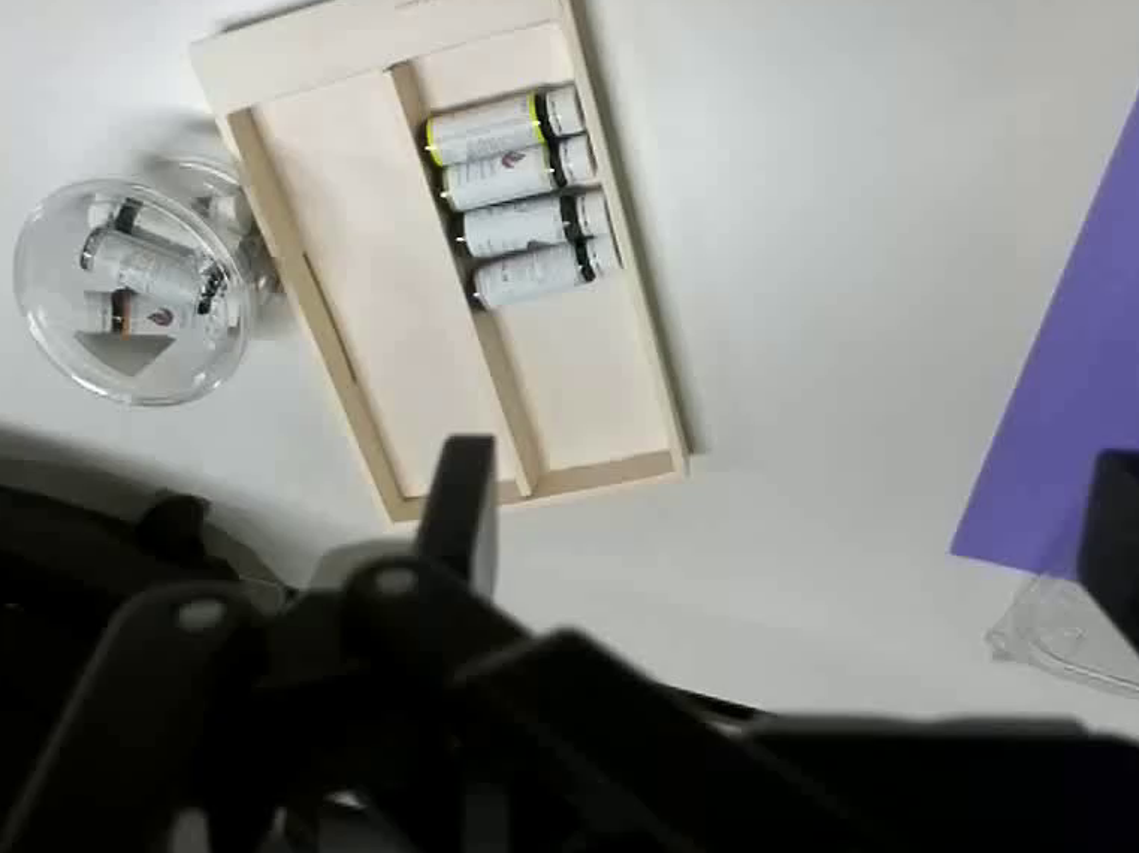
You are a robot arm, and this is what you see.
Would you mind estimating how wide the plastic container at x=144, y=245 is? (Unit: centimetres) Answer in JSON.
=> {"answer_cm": 13.1}
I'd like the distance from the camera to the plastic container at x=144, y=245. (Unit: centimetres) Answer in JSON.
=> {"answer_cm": 55.1}
